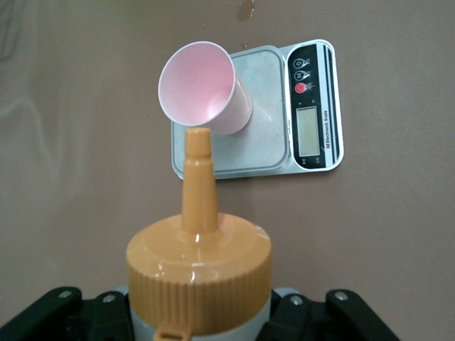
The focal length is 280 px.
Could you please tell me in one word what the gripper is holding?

Bottle

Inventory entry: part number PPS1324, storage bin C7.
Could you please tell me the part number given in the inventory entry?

PPS1324

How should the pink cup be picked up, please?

Grasp it gently around its sides so it doesn't get squashed, and lift it straight up.

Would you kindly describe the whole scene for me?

A black gripper holds a bottle with an orange-yellow nozzle cap in the foreground. Beyond it, a pink cup lies tipped over on a silver digital scale with a dark control panel. They are on a plain brownish surface with a few small wet-looking spots near the top.

